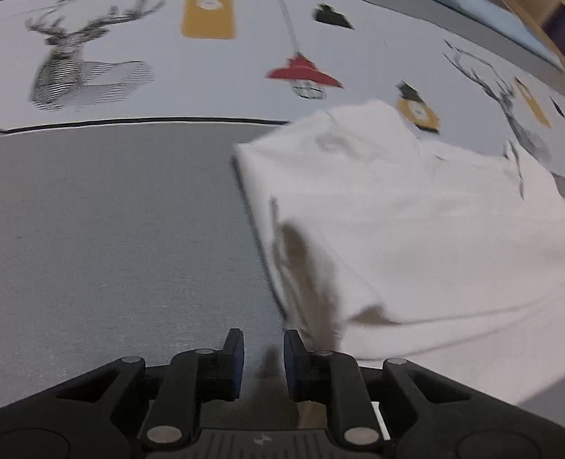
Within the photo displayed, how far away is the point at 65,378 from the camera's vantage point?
0.517 ft

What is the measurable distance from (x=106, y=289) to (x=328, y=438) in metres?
0.178

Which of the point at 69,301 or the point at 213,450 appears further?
the point at 69,301

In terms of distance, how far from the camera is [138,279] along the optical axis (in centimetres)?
19.7

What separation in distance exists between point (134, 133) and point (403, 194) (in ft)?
0.723

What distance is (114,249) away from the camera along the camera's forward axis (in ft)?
0.659

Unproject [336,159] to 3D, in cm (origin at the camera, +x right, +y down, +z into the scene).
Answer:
(4.2, -5.4, 25.4)

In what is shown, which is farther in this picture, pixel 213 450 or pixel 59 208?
pixel 59 208

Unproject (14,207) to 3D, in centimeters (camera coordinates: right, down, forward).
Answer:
(-19.8, -2.1, 19.1)

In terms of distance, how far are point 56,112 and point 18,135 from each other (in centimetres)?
3.9

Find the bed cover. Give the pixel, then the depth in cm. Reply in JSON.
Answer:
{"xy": [94, 248], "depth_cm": 19.7}

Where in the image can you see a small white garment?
(432, 234)

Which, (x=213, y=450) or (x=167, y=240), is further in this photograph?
(x=167, y=240)

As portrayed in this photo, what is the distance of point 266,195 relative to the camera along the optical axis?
23.1cm

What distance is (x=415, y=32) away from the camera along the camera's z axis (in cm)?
45.3

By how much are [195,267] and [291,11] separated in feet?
1.199

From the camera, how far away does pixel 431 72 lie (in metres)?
0.403

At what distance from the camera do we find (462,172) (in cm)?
31.4

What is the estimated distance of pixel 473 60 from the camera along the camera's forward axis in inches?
18.89
